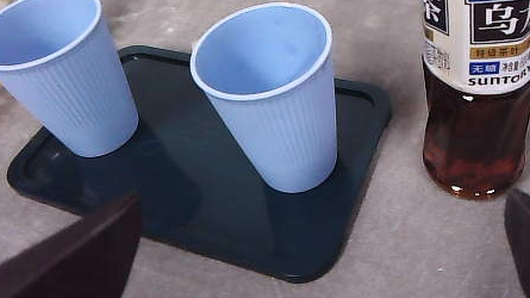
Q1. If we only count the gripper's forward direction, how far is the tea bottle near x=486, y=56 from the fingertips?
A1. That'd be 13.6 centimetres.

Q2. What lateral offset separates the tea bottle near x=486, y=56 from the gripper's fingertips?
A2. Approximately 7.7 centimetres right.

